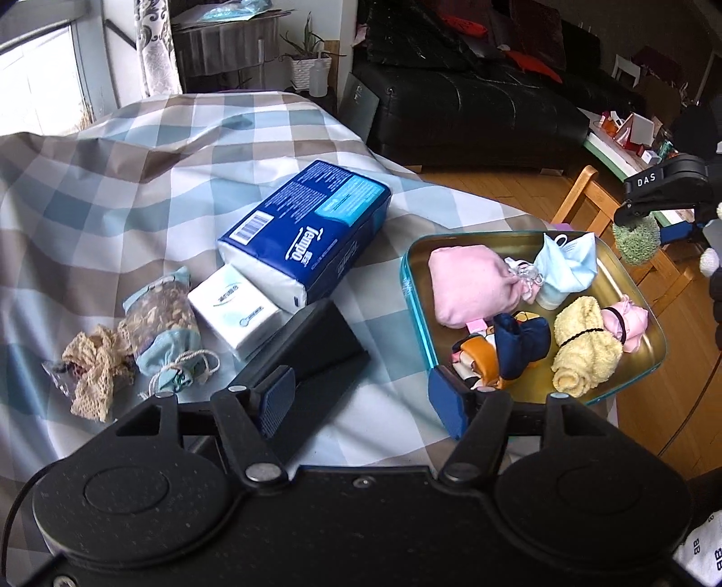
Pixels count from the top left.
Depth-wise, the small pink cloth at (632, 323) or the black stand at (312, 342): which comes first?

black stand

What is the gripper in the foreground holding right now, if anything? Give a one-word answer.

Nothing

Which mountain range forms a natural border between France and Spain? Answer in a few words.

The Pyrenees

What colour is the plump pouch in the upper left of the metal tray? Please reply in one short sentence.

The pouch is pink.

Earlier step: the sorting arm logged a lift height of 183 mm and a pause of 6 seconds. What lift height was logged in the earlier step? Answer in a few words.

183 mm

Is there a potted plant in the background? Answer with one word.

Yes

